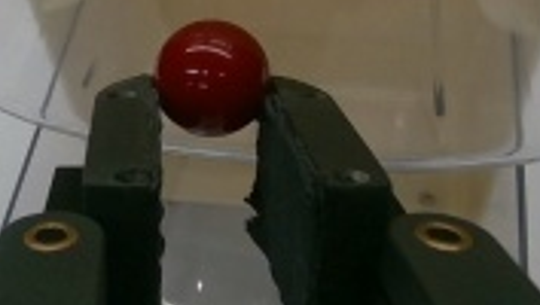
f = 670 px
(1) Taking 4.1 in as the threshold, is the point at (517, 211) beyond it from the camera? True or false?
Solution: true
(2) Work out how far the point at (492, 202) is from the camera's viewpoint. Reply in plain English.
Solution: That's 9.8 in.
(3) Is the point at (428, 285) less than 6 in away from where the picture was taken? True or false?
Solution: true
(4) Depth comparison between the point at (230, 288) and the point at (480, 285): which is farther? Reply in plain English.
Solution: The point at (230, 288) is further.
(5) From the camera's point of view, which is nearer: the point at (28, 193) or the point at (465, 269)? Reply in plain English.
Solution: The point at (465, 269) is closer.
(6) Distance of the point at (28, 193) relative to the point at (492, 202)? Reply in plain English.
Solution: The distance is about 6.8 in.
